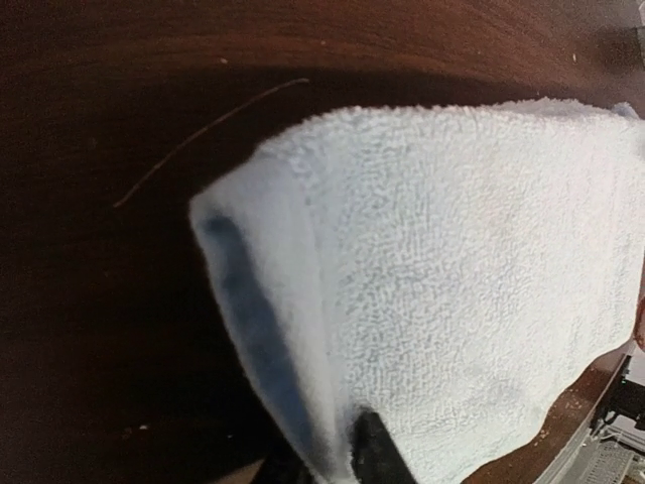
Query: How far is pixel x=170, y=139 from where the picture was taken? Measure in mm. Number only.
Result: 65
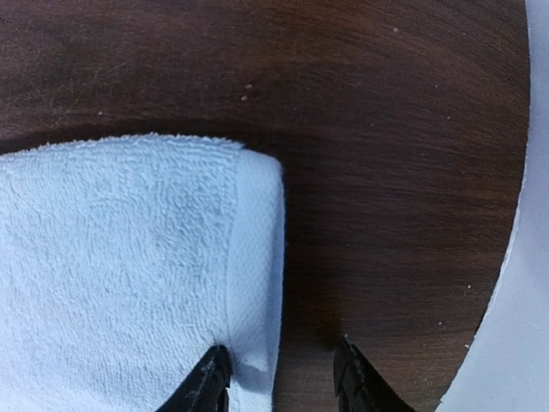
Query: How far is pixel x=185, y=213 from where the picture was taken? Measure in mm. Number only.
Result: 83
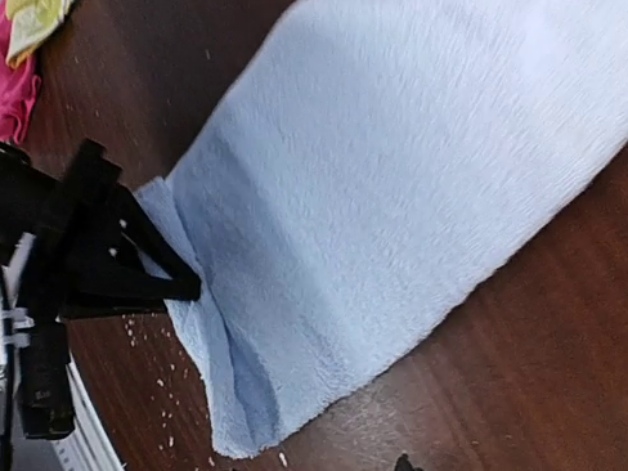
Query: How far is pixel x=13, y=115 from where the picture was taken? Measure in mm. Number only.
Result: 409
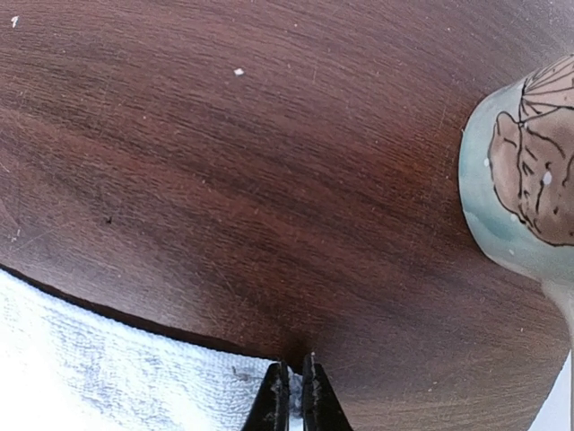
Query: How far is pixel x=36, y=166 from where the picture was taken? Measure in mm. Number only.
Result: 79
